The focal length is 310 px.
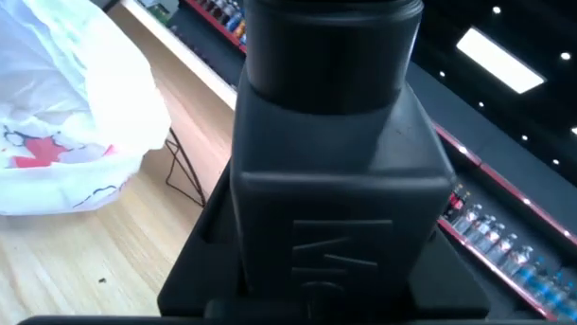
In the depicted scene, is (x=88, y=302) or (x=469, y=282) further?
(x=88, y=302)

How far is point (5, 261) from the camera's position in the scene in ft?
0.685

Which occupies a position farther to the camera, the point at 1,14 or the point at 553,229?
the point at 553,229

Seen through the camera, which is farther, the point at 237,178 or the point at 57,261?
the point at 57,261

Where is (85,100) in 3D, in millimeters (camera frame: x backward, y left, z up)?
(-369, 246, 75)

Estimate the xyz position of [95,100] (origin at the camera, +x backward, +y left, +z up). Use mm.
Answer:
(-343, 217, 69)

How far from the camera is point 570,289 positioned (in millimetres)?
1532

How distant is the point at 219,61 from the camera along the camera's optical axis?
1997 mm

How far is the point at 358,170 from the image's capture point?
0.172ft

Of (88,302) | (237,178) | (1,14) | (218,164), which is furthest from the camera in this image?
(218,164)

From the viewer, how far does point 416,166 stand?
0.175ft

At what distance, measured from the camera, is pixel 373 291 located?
0.069 m

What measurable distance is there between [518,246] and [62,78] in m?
1.966

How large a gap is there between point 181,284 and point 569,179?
91.07 inches

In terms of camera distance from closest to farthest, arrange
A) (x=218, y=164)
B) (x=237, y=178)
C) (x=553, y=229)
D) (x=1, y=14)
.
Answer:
(x=237, y=178) < (x=1, y=14) < (x=218, y=164) < (x=553, y=229)

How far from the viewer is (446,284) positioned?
0.231 ft

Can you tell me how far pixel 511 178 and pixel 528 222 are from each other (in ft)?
0.795

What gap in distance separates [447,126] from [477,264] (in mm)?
783

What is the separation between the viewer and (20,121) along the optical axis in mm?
338

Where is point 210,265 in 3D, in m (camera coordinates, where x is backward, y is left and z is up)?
(-0.071, 0.018, -0.024)

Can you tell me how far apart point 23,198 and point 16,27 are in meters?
0.235

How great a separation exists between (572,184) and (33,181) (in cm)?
232.4

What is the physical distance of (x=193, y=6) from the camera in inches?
71.38
